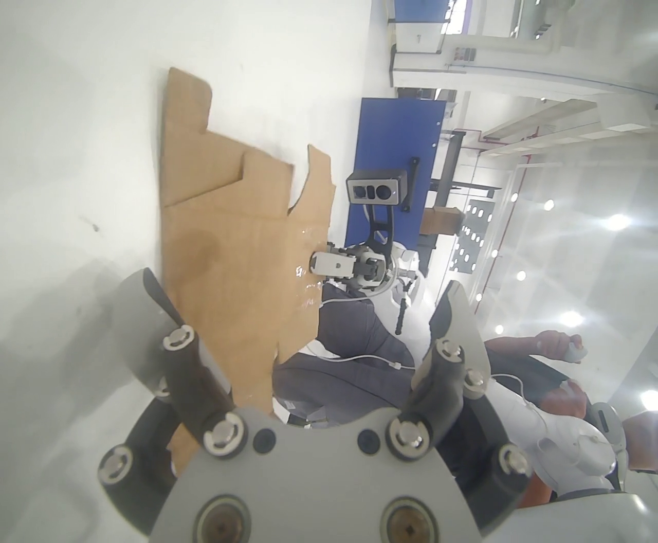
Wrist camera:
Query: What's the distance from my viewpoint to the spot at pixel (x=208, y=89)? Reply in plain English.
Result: Depth: 4.9 inches.
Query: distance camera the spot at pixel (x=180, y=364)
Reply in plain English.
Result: Its depth is about 2.8 inches.
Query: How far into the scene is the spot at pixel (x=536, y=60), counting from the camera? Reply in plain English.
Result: I'd say 175.8 inches.
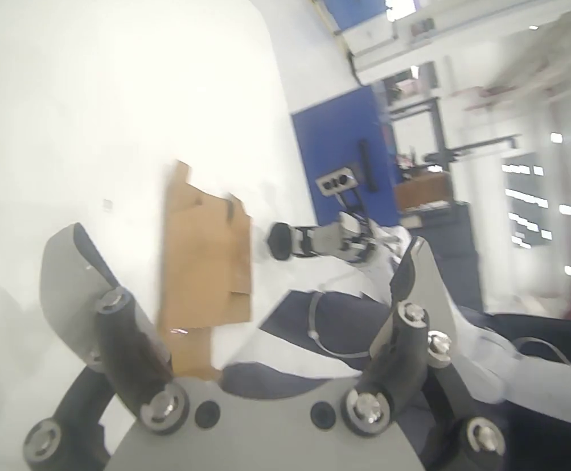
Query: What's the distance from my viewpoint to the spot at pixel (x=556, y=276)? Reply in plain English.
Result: Depth: 203.4 inches.
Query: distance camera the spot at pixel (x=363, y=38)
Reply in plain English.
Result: Its depth is about 213.4 inches.
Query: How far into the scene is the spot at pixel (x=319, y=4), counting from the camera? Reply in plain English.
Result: I'd say 165.8 inches.
